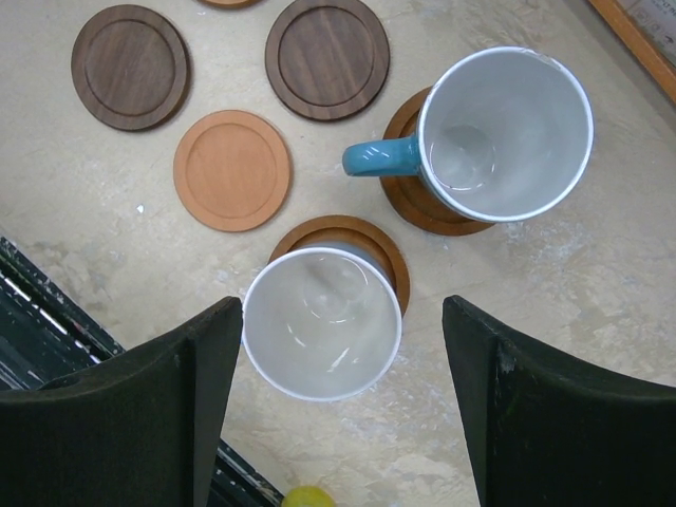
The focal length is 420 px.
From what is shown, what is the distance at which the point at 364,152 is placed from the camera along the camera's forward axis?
0.22 meters

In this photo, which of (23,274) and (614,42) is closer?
(614,42)

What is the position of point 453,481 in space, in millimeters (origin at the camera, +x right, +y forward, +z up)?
(90, 339, -183)

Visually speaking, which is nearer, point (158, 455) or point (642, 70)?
point (158, 455)

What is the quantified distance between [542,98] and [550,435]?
0.19 metres

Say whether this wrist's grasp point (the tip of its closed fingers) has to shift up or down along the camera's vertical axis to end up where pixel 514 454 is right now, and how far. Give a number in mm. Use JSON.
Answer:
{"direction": "down", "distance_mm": 26}

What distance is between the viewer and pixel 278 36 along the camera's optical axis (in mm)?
297

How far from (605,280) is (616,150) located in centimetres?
9.6

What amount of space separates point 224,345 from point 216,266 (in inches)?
8.22

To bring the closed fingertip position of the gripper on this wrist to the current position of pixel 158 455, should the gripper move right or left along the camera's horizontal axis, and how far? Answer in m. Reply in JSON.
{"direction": "left", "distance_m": 0.037}

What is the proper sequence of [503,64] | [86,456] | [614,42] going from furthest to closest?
[614,42]
[503,64]
[86,456]

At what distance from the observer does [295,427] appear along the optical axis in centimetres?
34.0

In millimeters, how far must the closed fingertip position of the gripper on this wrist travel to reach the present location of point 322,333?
162

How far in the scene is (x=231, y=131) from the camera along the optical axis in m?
0.31

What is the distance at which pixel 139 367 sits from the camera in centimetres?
8.4

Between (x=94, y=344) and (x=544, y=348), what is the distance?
1.166 feet

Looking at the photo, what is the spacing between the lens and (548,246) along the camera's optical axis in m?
0.31

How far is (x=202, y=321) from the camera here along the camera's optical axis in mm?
115

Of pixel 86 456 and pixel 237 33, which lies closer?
pixel 86 456

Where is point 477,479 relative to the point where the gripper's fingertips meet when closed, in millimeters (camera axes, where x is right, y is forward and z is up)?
(38, -37, -44)

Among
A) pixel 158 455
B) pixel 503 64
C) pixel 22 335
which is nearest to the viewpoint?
pixel 158 455

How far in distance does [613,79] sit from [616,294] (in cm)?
15.7

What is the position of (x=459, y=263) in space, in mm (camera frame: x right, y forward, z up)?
(87, 316, -3)

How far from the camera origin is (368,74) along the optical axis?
297 millimetres

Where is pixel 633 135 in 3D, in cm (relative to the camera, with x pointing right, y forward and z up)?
(21.0, 29.8, 9.0)

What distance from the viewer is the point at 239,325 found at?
0.15m

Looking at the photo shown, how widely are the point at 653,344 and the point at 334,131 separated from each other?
0.29 metres
